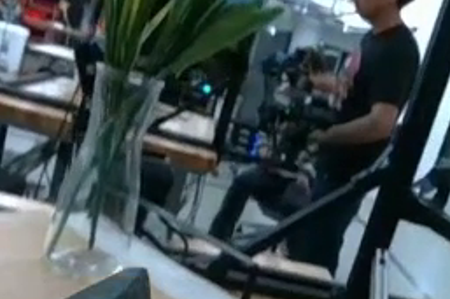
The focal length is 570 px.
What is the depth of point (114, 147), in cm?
39.0
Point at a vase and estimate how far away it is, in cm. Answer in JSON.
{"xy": [90, 235], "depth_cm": 40.4}
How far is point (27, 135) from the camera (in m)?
1.856
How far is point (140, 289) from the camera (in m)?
0.101
